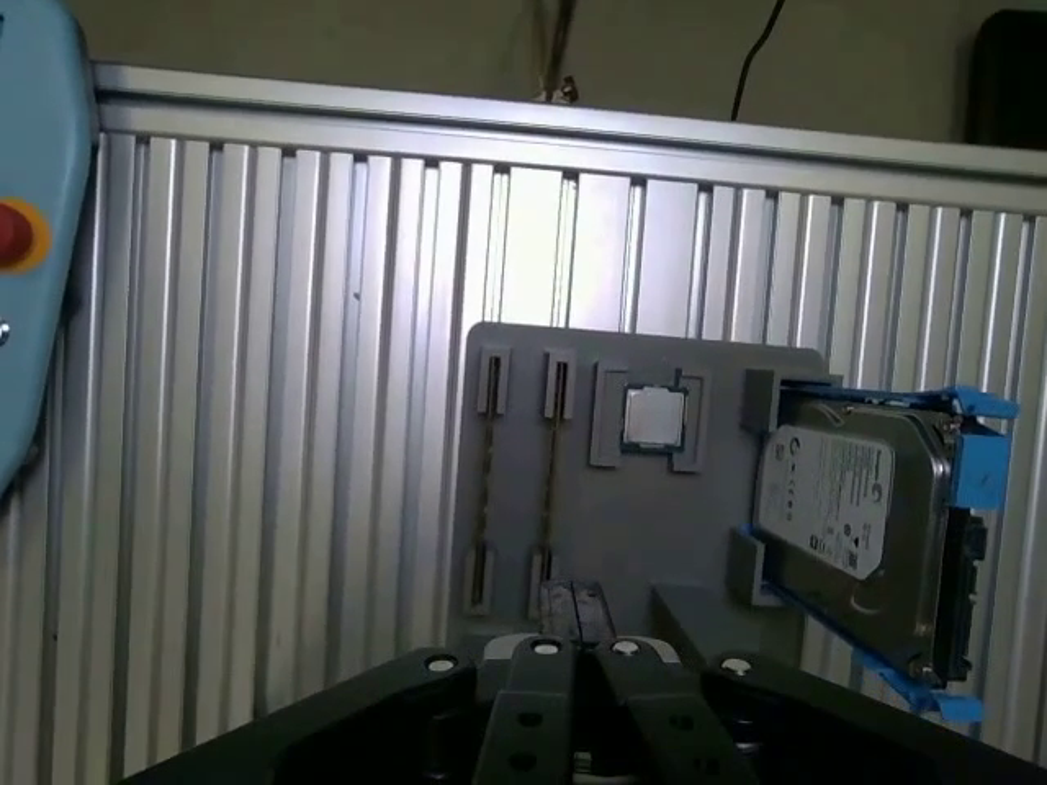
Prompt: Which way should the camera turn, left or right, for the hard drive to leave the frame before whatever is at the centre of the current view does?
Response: left

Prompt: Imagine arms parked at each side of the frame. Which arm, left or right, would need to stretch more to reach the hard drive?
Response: left

